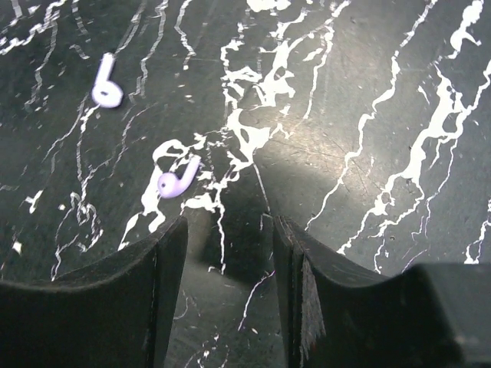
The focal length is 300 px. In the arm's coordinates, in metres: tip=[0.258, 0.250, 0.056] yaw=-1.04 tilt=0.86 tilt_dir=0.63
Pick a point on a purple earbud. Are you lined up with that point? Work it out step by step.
Purple earbud: at (173, 187)
Where the gripper would land, going straight down: (239, 211)
Offset right in the image: about -0.040 m
Offset up in the image: about 0.014 m
Image right, in the arm's axes = (cos(yaw), sin(yaw)) = (cos(-1.04), sin(-1.04)) = (0.506, -0.862)
Image up, in the arm's axes = (-sin(yaw), cos(yaw)) = (0.862, 0.506)
Move = offset right * image right + offset up * image up = -0.040 * (0.506, -0.862) + 0.014 * (0.862, 0.506) = (-0.008, 0.042) m
New position = tip + move = (0.258, 0.250) + (-0.008, 0.042) = (0.250, 0.292) m
Distance to move = sqrt((-0.008)^2 + 0.042^2) = 0.043 m
Lined up (within 0.02 m)? 0.043 >= 0.02, so no
